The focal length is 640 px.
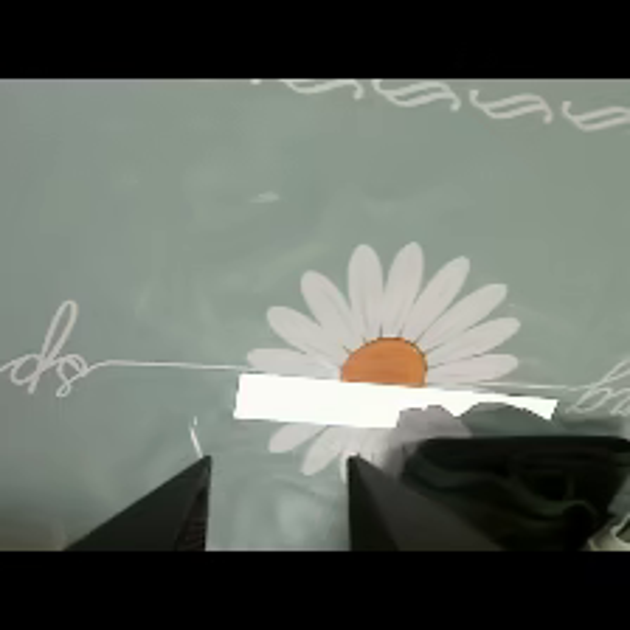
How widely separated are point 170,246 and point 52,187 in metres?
0.047

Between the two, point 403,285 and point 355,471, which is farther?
point 403,285

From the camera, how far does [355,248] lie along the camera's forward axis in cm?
25.6

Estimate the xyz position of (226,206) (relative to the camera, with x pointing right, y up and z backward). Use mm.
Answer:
(-18, 54, -242)

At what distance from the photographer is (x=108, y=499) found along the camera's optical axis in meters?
0.308

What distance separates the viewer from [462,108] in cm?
23.3

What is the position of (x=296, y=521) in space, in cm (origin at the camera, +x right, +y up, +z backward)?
(1.2, -8.7, -33.0)

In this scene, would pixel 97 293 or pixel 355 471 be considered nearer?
pixel 355 471

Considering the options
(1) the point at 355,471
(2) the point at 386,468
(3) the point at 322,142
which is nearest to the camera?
(1) the point at 355,471

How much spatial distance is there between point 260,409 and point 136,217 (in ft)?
0.334

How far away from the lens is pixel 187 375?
278mm

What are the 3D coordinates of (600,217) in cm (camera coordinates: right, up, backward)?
(13.2, 5.4, -26.3)

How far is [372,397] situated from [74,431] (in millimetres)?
135

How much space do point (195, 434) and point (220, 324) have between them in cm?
5.8

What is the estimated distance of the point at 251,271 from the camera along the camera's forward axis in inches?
10.09

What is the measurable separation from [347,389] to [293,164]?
0.343 feet

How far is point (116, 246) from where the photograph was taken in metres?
0.245

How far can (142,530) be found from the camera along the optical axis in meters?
0.140

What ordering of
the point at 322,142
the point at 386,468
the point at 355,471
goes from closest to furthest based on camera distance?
the point at 355,471, the point at 322,142, the point at 386,468

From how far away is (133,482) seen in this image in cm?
30.5

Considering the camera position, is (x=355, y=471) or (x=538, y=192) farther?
(x=538, y=192)

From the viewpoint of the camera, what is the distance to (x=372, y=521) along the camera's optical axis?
166 millimetres

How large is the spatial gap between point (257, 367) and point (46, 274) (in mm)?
93
